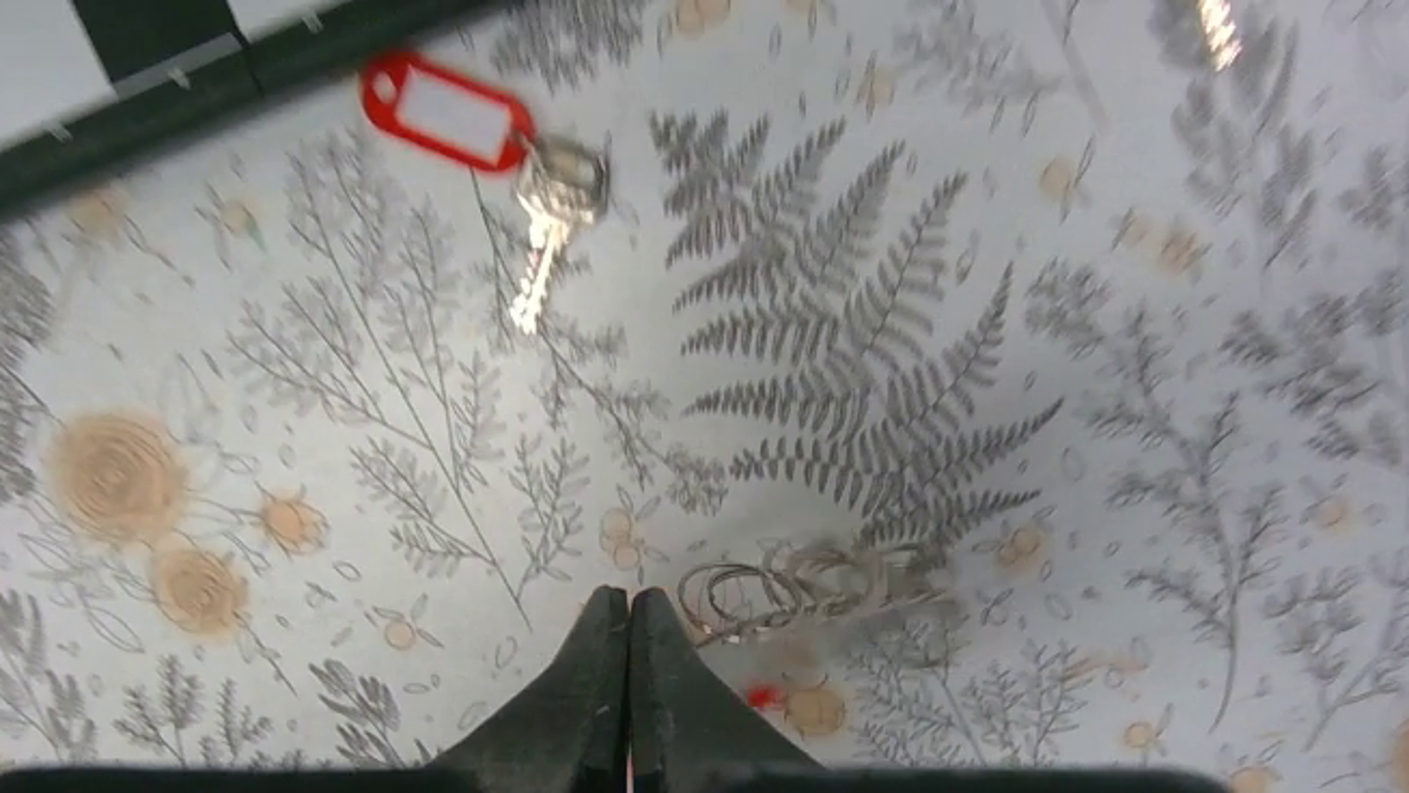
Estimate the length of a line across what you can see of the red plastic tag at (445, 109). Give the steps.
True size ~ 2.1 cm
Endpoints: (428, 150), (460, 77)
Size in the image = sqrt((460 - 428)**2 + (150 - 77)**2) = 80 px
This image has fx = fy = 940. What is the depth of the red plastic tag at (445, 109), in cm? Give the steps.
Depth = focal length * true size / size in the image = 940 * 2.1 / 80 = 24.7 cm
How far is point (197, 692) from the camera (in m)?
0.298
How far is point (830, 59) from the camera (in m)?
0.254
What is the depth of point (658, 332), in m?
0.271
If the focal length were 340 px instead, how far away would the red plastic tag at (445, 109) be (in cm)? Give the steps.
Depth = focal length * true size / size in the image = 340 * 2.1 / 80 = 8.9 cm
